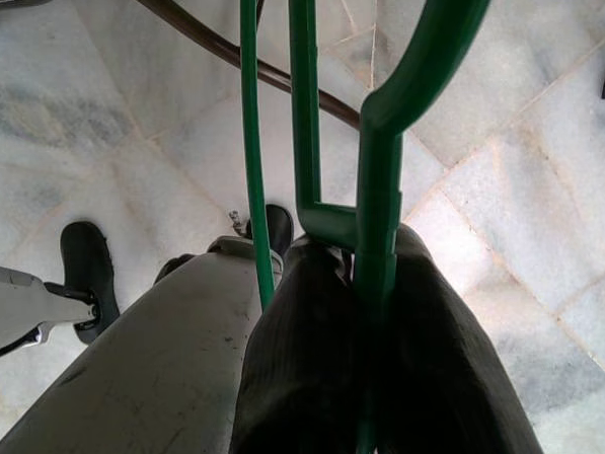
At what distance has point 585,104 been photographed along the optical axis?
2.004 ft

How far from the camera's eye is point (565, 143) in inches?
24.20

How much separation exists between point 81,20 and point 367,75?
0.44 metres

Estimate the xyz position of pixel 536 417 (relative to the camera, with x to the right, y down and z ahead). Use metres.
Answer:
(0.368, 0.299, 0.644)

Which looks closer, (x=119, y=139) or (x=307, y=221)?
(x=307, y=221)

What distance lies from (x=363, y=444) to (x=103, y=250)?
0.63m

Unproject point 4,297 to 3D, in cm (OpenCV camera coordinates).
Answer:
(-29.2, 6.9, 39.6)

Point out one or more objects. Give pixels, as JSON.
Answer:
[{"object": "green hanger", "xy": [379, 192]}]

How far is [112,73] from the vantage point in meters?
0.61

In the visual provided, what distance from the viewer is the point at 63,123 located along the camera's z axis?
24.34 inches

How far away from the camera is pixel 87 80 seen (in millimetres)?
615

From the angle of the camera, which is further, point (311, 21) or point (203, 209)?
point (203, 209)

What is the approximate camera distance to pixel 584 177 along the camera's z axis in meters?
0.62

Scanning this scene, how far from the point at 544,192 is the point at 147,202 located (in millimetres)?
600

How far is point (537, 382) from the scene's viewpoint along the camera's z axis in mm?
641

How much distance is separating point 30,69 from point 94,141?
0.15m

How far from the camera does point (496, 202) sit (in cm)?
62.0
